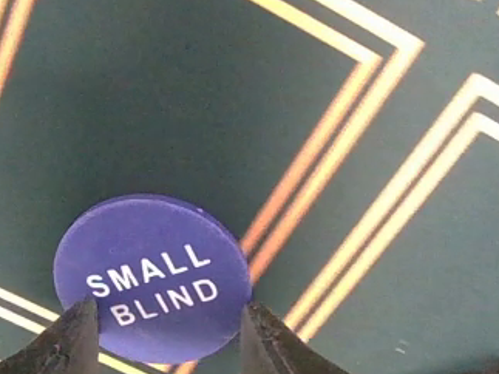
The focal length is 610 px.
The width across the blue disc @ (x=164, y=269) works out to 4.7 centimetres.
